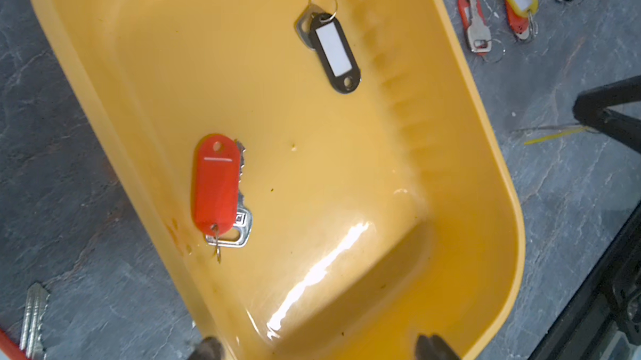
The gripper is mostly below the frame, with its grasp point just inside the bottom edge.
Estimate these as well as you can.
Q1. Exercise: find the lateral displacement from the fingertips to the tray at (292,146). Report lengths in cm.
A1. left 1.6 centimetres

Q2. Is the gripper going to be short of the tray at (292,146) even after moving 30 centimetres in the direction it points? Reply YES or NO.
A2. NO

